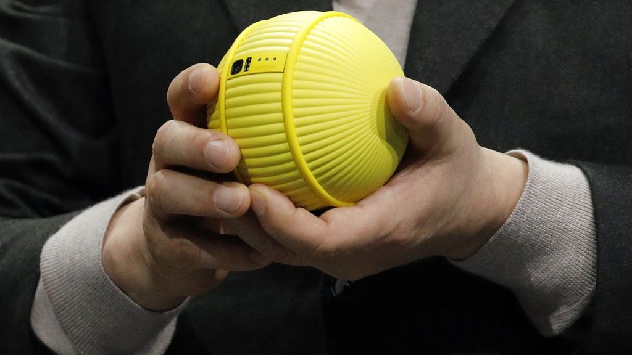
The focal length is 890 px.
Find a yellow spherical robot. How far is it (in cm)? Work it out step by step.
Location: (311, 108)
Edge pixels: (263, 21), (360, 199)
Span in pixels = sqrt((360 - 263)**2 + (199 - 21)**2) = 203 px
Actual span ~ 10.7 cm
Depth = focal length * actual span / span in pixels = 890 * 10.7 / 203 = 46.9 cm
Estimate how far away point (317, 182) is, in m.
0.471
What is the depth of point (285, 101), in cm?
45.8
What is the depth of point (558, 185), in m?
0.575
